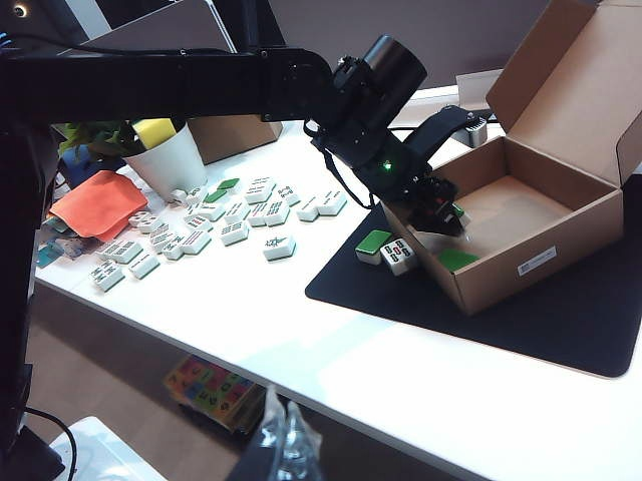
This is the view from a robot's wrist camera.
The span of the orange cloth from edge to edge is 167 mm.
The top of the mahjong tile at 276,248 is 22 mm above the tabletop.
